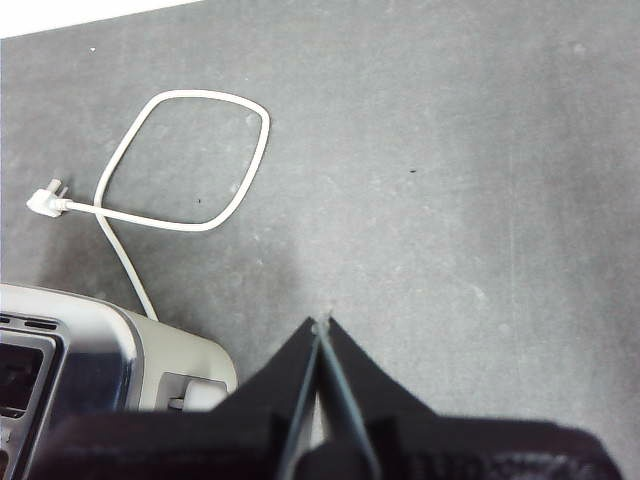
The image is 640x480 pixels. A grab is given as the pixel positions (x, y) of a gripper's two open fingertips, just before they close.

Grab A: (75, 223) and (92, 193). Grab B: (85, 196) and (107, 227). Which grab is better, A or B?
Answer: A

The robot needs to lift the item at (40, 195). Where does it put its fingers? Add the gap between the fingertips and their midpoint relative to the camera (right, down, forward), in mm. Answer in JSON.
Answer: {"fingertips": [[72, 223], [91, 196]], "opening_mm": 35, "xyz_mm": [-265, -31, 490]}

